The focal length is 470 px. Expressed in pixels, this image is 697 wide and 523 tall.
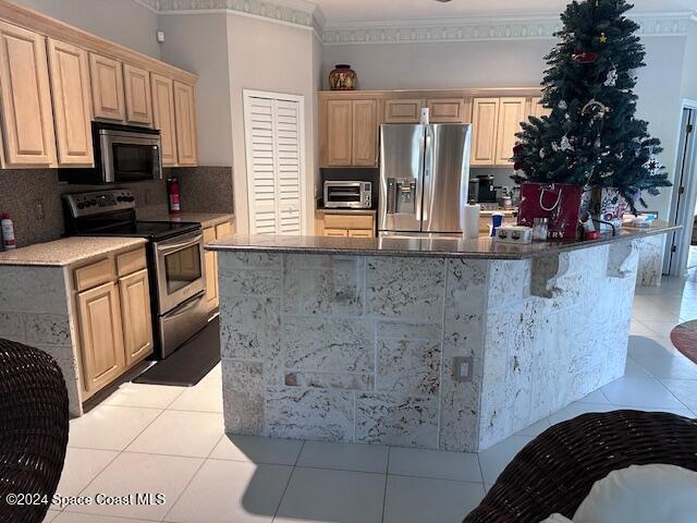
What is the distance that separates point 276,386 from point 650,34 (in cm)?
563

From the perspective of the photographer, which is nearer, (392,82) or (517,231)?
(517,231)

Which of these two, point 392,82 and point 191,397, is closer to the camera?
point 191,397

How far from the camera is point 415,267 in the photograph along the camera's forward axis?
2236mm

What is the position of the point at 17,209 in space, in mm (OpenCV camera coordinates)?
(-2069, -324, 2943)

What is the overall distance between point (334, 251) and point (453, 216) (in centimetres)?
321

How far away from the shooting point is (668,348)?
3.71 m

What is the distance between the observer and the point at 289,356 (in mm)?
2391

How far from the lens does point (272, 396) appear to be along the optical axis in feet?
8.04

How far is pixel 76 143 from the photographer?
9.90 feet

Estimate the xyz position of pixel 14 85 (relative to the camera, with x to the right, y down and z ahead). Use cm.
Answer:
(-180, -95, 254)

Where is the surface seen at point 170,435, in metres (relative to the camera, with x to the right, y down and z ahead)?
(-0.95, 0.93, 2.52)

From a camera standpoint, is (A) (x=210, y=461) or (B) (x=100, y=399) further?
(B) (x=100, y=399)

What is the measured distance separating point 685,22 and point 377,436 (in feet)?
18.7

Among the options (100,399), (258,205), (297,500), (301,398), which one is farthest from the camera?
(258,205)

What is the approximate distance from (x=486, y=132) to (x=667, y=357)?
295 centimetres

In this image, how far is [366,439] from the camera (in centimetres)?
243

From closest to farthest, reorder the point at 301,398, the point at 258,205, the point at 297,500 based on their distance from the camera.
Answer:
1. the point at 297,500
2. the point at 301,398
3. the point at 258,205

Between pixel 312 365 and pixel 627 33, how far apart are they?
2.39 metres

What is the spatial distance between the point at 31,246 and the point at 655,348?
178 inches

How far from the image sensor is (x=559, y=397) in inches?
109

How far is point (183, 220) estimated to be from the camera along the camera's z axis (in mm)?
4152

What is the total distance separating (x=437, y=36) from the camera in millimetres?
5500
